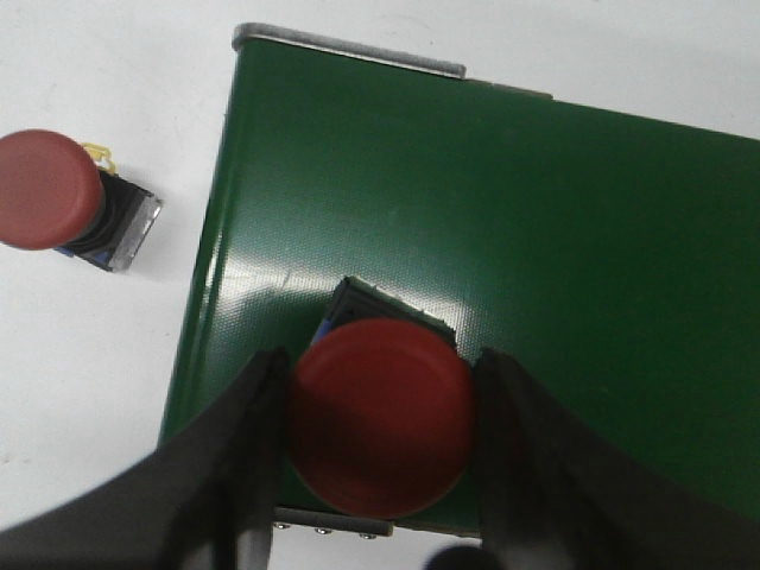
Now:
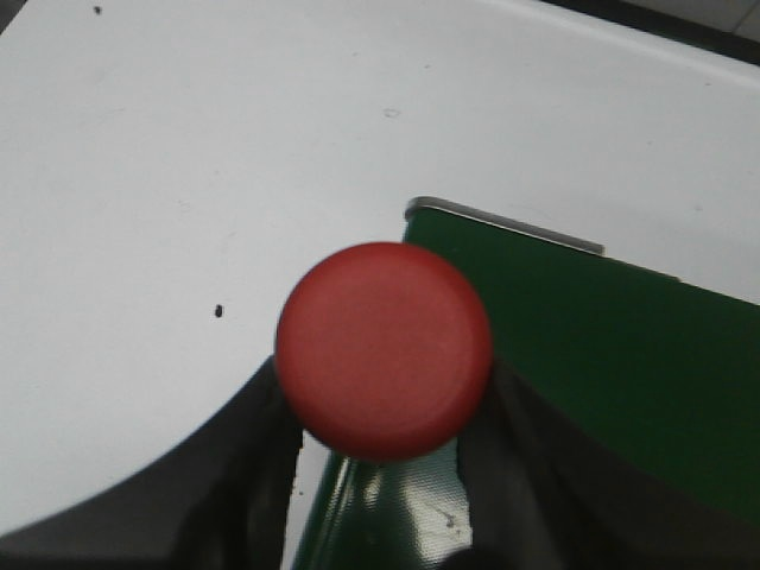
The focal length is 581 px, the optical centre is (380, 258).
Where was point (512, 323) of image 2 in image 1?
[361, 169]
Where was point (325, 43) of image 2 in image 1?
out of view
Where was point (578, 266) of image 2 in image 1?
[435, 93]
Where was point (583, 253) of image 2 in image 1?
[441, 77]
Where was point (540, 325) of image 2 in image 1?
[393, 168]
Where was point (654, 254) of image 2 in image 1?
[545, 60]
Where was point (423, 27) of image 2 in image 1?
out of view
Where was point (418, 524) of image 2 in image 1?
hidden
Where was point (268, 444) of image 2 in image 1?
on the gripper
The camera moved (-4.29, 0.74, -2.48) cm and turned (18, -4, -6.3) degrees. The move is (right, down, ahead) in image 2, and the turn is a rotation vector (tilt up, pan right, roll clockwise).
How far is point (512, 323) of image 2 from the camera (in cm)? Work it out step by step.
In image 1: (361, 169)
Lens distortion: small
With the camera's turn undone = (361, 169) rotated by (-18, 4, 6.3) degrees = (402, 353)
Disparity in x = 402 - 512 = -110 px
Pixels from centre = 402 - 380 = 22 px
Depth = (focal length * move right - pixels from centre * move ahead) / disparity = (581 * (-4.29) - 22 * (-2.48)) / (-110) = (-2492.49 - (-54.56)) / (-110) = -2437.93 / (-110) = 22.2 cm
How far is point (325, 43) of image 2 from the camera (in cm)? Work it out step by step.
In image 1: out of view, so can't triangulate
Depth: about 35.7 cm
